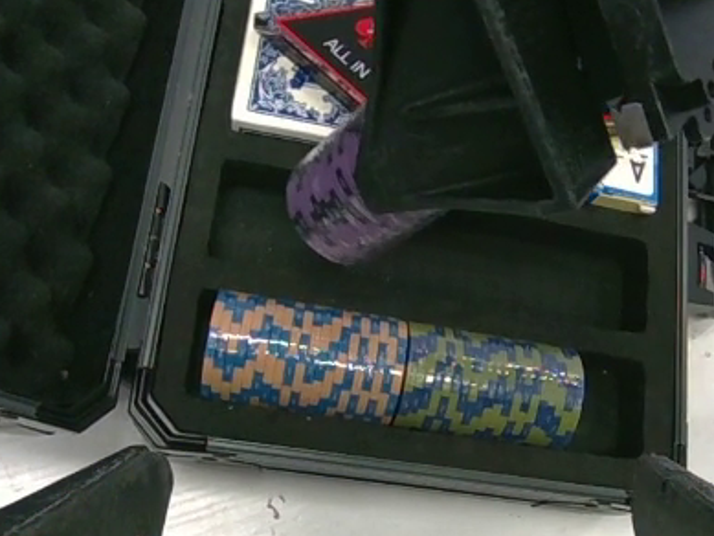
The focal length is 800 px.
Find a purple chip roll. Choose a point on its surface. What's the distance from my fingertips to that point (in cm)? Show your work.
Where the fingertips would meet: at (395, 469), depth ≈ 14.9 cm
Purple chip roll: at (349, 232), depth ≈ 24.0 cm
Forward = object depth - fingertip depth = 24.0 - 14.9 = 9.1 cm
Right of the fingertips ≈ -1.7 cm
Down from the fingertips ≈ -6.1 cm
Straight-line distance = √(forward² + right² + down²) = √(9.1² + (-1.7)² + (-6.1)²) = 11.1 cm
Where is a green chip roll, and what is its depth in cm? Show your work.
Position in the image: (494, 388)
Edges: (406, 374), (582, 401)
Size in the image = √((582 - 406)² + (401 - 374)²) = 178 px
Real size ≈ 6.5 cm
Distance from the camera = focal length · real size / size in the image = 800 · 6.5 / 178 = 29.2 cm
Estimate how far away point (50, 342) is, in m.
0.263
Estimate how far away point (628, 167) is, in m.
0.324
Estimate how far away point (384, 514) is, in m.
0.331
